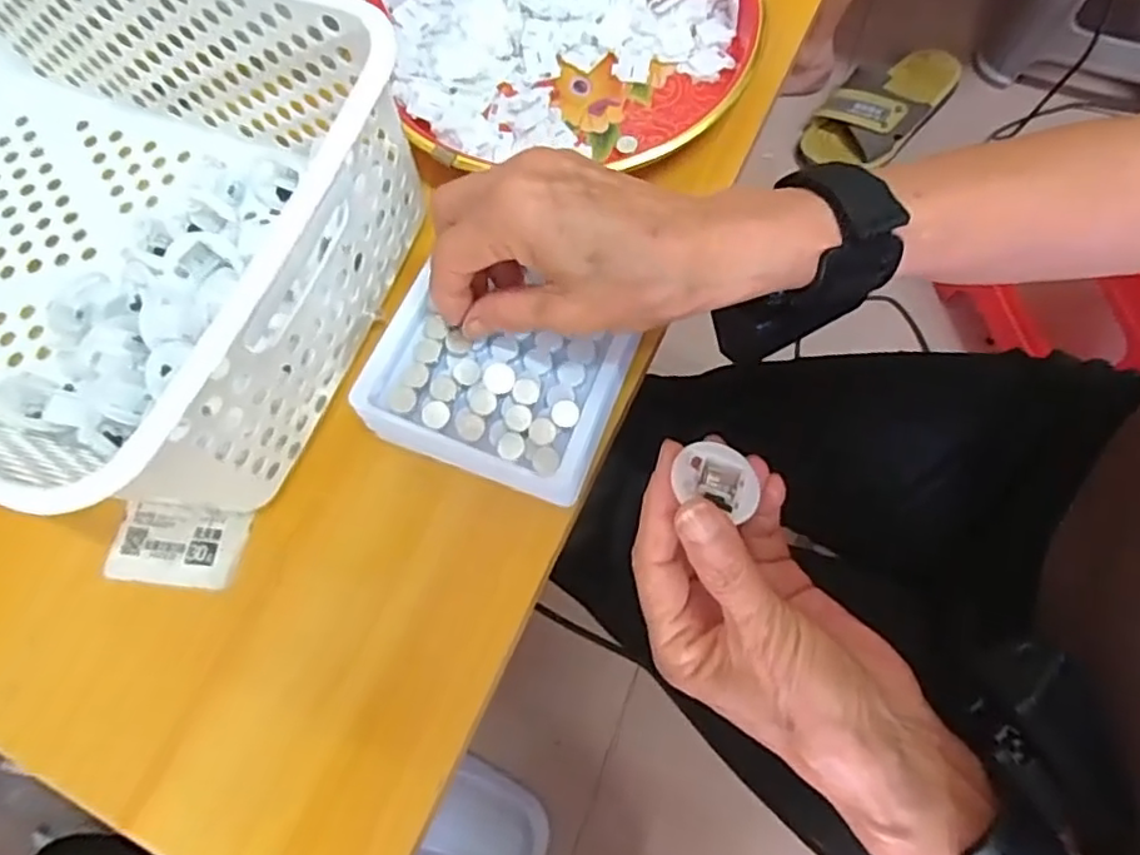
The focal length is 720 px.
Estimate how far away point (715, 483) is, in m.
0.258
